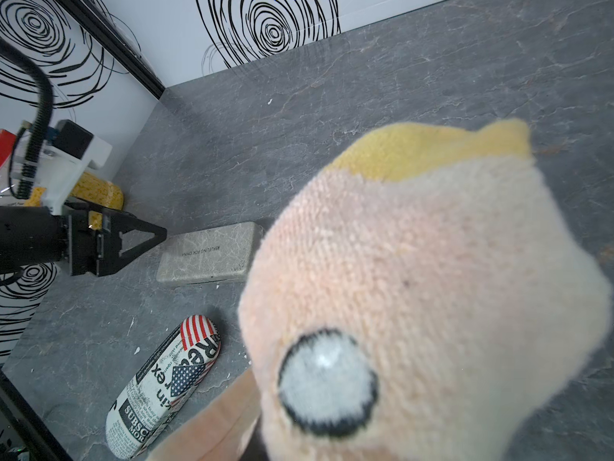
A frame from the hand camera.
1. Would you say the spot at pixel <602, 141> lies more than 20 in from where the camera is?
No.
2. Of the spot at pixel <191, 408> and the spot at pixel <175, 166>, is the latter farther from the camera?
Yes.
3. Distance from camera: which is greater, the spot at pixel <562, 151> or the spot at pixel <613, 239>?
spot at pixel <562, 151>
4. Quick sanity check: the spot at pixel <555, 83> more than 7 in out from the camera?
Yes.
5. What is the depth value of the spot at pixel <147, 89>, in inches? Round it. Just the number.
30
